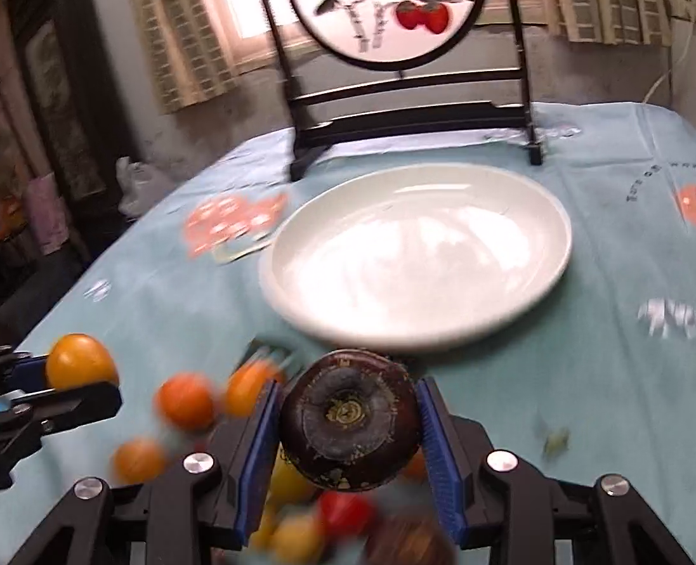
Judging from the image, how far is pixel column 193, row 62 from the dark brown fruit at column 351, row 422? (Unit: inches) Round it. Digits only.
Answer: 53
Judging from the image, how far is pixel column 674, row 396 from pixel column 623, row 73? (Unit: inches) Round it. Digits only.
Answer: 42
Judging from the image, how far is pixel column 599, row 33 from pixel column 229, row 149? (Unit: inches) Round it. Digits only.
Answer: 51
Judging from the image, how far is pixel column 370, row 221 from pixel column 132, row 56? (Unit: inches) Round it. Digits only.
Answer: 60
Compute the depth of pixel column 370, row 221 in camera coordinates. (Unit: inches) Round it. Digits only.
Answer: 15
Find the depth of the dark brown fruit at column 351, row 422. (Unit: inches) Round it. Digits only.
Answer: 4
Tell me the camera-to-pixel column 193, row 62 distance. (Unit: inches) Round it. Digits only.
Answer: 43
